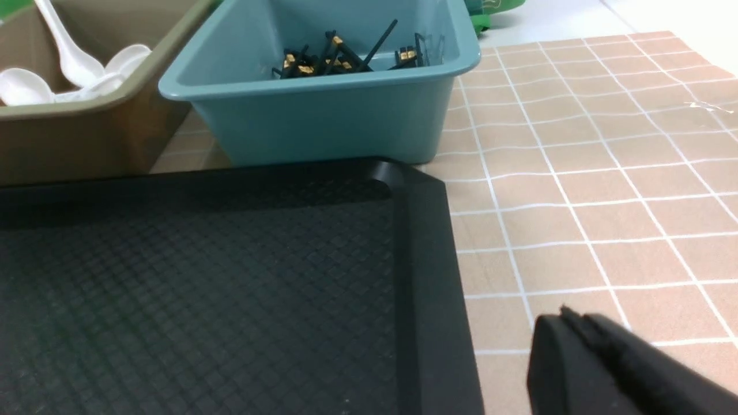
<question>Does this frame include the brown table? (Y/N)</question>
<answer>Y</answer>
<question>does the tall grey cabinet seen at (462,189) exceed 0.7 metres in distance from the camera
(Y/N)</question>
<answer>I can't see the tall grey cabinet here.</answer>
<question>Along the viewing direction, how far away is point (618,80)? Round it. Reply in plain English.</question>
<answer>Looking through the camera, point (618,80) is about 0.52 metres away.</answer>
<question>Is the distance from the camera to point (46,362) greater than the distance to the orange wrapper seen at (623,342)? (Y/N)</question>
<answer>There isn't an orange wrapper in this view.</answer>
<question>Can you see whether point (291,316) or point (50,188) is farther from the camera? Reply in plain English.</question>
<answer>In terms of distance to the camera, between point (291,316) and point (50,188) the larger belongs to point (50,188).</answer>
